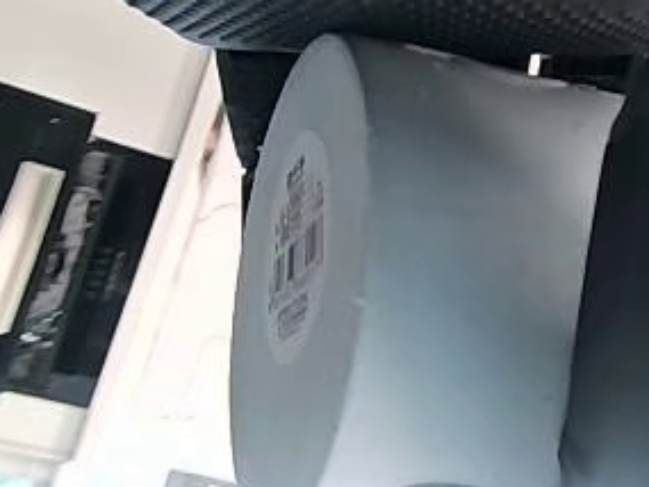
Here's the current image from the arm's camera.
camera range to the spot at x=461, y=23 - 8 centimetres
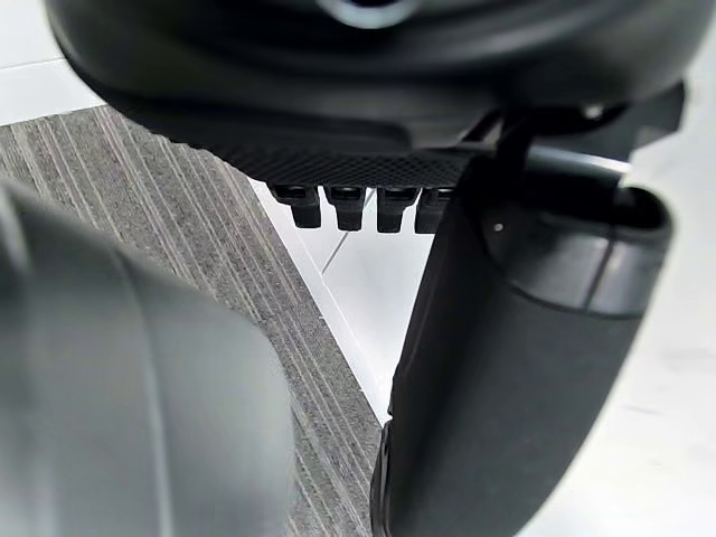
camera range to the spot at x=633, y=102 - 5 centimetres
